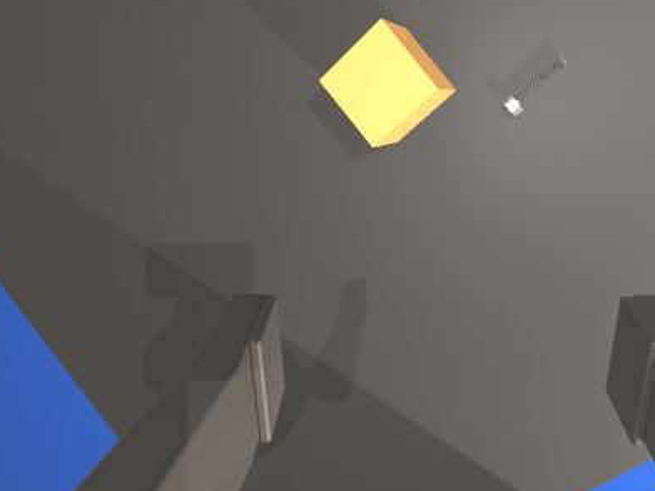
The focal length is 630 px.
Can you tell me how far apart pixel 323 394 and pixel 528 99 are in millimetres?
238

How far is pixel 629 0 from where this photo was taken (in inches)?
12.39

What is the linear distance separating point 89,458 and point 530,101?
1.659 m

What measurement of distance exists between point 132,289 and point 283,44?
21.6cm

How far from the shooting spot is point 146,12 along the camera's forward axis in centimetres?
42.8

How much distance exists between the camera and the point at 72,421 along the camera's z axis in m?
1.688

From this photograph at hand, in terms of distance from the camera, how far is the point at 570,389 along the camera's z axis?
370 mm

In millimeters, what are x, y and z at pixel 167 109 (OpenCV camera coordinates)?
(-108, -93, 438)

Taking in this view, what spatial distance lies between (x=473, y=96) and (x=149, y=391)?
0.330 meters

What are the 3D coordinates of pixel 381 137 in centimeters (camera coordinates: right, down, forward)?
(2.9, -5.8, 33.5)

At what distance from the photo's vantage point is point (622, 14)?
31.7 cm

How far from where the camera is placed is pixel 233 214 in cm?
43.6

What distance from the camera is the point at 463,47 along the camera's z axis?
0.353m

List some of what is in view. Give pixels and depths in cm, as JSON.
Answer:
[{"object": "block", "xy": [386, 84], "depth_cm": 32.7}, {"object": "bolt", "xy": [518, 101], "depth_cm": 34.0}]

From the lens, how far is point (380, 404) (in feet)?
1.390
